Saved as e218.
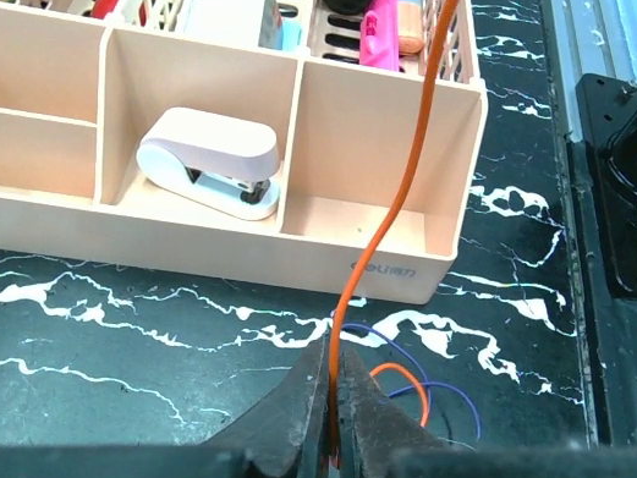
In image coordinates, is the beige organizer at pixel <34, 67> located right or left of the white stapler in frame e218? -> left
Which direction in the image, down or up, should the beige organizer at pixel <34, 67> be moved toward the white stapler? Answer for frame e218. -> down
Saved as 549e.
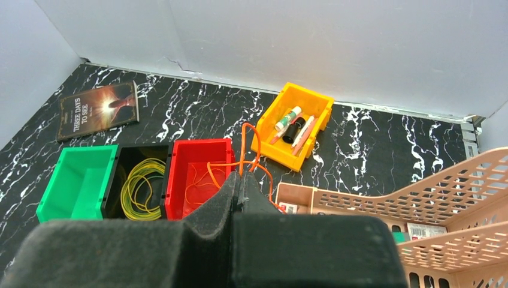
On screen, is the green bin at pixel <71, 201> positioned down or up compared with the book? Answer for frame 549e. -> down
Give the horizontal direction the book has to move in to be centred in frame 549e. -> right
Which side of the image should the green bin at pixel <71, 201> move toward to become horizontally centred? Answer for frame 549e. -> right
